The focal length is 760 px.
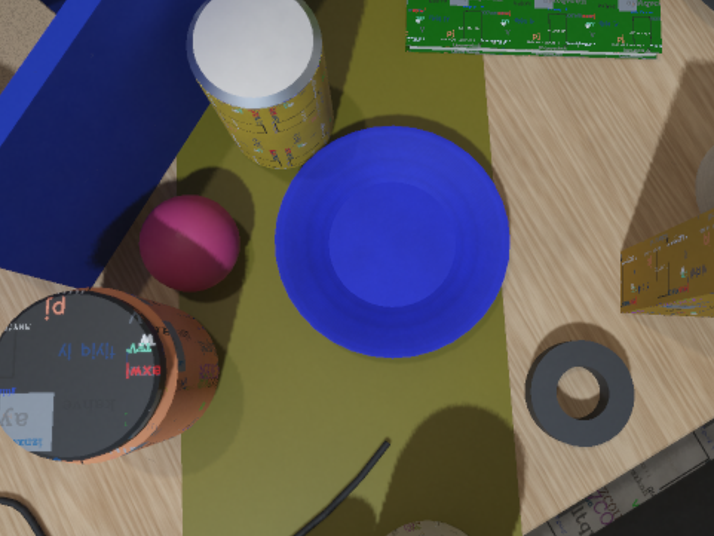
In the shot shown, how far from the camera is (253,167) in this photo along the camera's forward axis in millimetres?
486

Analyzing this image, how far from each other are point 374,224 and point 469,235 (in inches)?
2.36

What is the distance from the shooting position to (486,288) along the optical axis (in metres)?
0.46

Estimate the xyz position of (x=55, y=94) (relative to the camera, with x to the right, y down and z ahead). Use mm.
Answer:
(-127, -74, 329)

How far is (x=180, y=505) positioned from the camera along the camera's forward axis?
46.2 centimetres

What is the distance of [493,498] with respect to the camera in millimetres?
457

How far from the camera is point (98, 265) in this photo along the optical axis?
0.47m

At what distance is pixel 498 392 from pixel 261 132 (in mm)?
211

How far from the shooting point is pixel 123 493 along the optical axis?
1.520ft

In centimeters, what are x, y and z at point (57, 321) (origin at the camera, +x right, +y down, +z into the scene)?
(-13.4, 2.4, 35.1)

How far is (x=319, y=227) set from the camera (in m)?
0.47

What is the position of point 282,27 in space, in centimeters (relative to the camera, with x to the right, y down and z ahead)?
(-3.6, -11.7, 36.9)

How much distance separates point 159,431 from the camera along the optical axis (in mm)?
377

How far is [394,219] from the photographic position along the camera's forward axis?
1.561ft
